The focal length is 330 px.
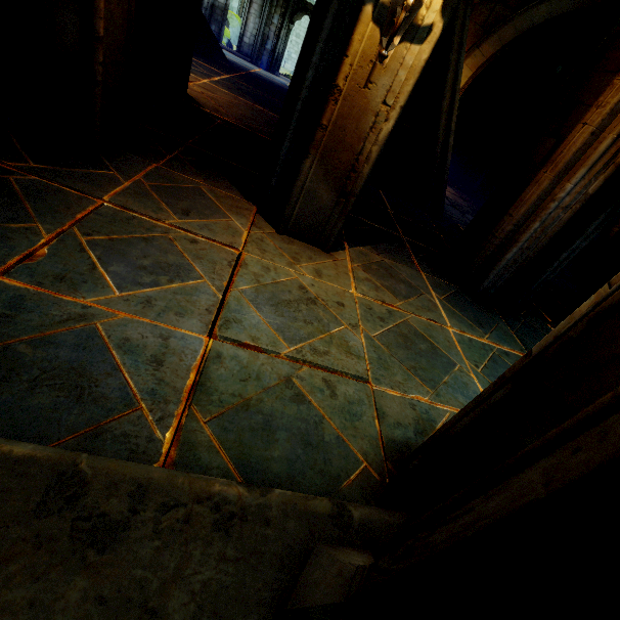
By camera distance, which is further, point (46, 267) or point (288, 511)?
point (46, 267)

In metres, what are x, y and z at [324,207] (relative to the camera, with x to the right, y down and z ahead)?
(0.15, -1.02, 3.24)

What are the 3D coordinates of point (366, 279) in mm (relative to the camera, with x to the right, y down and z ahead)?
(592, -311, 3381)

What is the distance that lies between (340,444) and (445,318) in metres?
2.21

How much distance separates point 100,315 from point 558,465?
1.99m

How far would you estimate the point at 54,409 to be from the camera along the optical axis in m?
1.35

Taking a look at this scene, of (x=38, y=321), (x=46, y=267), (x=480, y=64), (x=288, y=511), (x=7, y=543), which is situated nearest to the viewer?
(x=7, y=543)

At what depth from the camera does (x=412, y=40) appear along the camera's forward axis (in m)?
2.46

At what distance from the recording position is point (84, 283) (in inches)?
75.4

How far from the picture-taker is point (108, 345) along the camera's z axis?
167 cm

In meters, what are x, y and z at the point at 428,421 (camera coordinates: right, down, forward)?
(0.80, 0.75, 2.19)

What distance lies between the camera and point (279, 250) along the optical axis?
3141 mm

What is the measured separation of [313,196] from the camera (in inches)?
125

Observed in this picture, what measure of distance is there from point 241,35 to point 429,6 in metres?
17.8

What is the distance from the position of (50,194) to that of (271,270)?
166 cm

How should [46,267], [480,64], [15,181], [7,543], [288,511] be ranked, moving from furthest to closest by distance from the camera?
[480,64] → [15,181] → [46,267] → [288,511] → [7,543]

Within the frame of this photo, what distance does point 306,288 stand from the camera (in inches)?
110

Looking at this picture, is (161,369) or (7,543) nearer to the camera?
(7,543)

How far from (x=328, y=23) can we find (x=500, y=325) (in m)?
3.53

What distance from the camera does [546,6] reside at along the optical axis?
10.1m

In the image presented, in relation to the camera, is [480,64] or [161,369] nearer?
[161,369]

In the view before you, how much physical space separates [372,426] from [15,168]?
3.11 metres

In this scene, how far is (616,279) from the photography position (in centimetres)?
109
